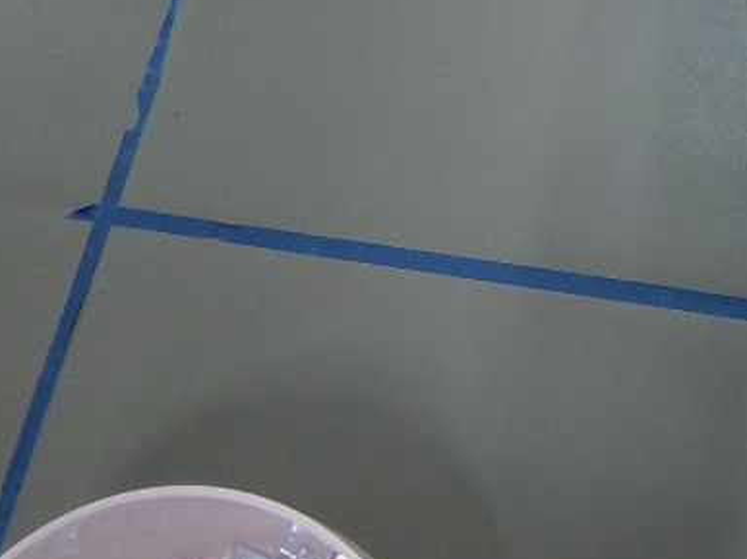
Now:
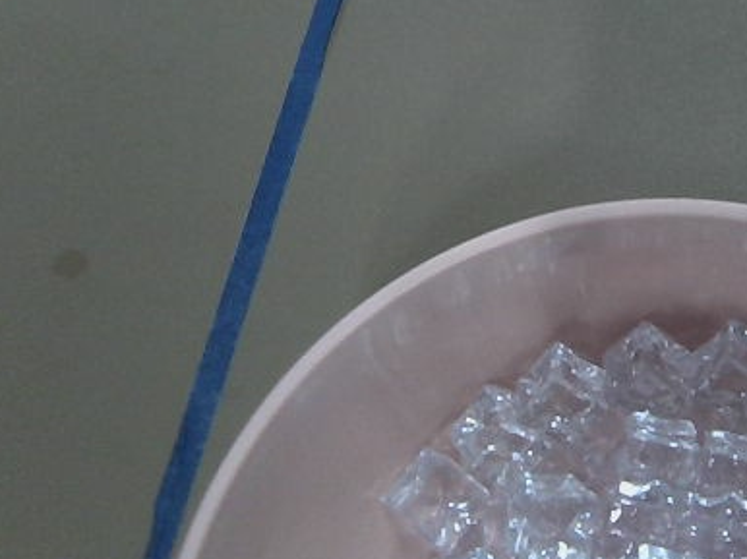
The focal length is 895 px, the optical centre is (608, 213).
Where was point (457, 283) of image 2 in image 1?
[65, 539]
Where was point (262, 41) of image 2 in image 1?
[23, 345]
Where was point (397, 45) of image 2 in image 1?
[114, 343]
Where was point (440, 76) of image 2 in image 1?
[142, 364]
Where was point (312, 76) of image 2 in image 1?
[56, 368]
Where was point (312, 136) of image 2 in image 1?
[53, 412]
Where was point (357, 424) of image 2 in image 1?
out of view
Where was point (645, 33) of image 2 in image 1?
[280, 326]
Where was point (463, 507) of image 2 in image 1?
out of view
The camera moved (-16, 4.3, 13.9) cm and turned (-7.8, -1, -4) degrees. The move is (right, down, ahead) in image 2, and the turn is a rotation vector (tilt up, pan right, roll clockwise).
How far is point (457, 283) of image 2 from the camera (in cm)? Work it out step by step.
Match in image 1: (65, 539)
Lens distortion: small
Corrected for the turn = (65, 539) rotated by (7.8, 1, 4) degrees = (89, 369)
Shift in x = 89 − 457 = -368 px
Pixels from centre = 89 − 608 = -519 px
Depth = (focal length × move right − pixels from centre × move ahead) / shift = (895 × (-16) − (-519) × 13.9) / (-368) = (-14320 − (-7214.1)) / (-368) = -7105.9 / (-368) = 19.3 cm
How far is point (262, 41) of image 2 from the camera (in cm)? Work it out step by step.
Match in image 1: (23, 345)
Lens distortion: small
Corrected for the turn = (23, 345) rotated by (7.8, 1, 4) degrees = (46, 182)
Shift in x = 46 − 262 = -216 px
Pixels from centre = 46 − 608 = -562 px
Depth = (focal length × move right − pixels from centre × move ahead) / shift = (895 × (-16) − (-562) × 13.9) / (-216) = (-14320 − (-7811.8)) / (-216) = -6508.2 / (-216) = 30.1 cm
